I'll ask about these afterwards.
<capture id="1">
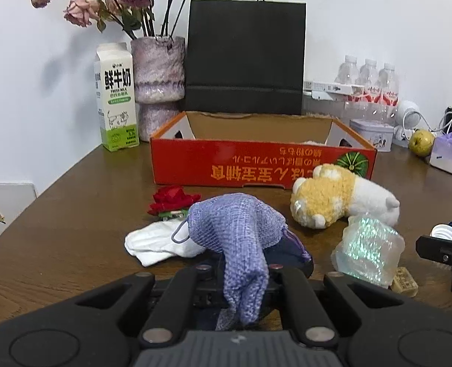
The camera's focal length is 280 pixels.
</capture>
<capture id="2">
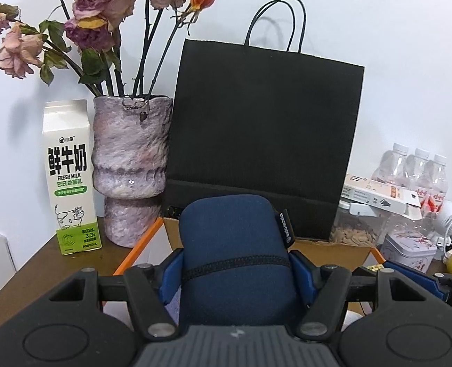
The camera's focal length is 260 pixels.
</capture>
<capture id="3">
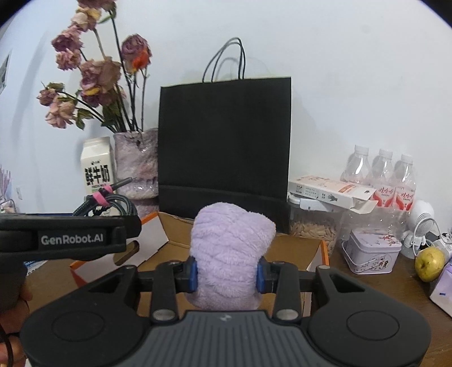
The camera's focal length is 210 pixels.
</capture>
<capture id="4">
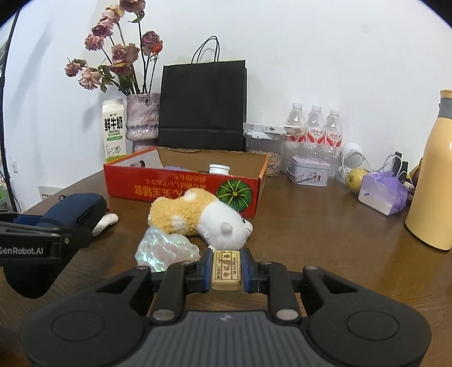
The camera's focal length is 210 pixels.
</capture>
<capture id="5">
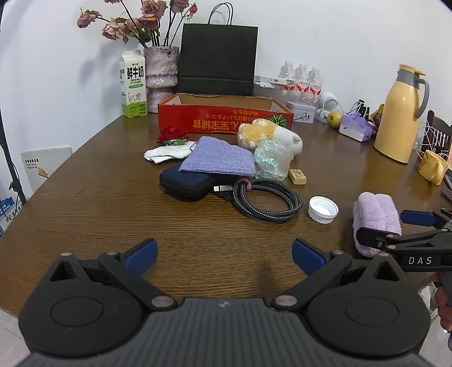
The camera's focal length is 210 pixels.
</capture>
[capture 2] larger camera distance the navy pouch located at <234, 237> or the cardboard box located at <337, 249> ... cardboard box
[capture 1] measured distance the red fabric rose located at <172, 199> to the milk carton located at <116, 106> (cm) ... 35.1
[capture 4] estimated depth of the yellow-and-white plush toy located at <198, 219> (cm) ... 27.3
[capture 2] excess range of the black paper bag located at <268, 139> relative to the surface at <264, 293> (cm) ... 22.7
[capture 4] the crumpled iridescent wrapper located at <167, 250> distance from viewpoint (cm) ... 17.9
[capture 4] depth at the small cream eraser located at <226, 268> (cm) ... 10.8
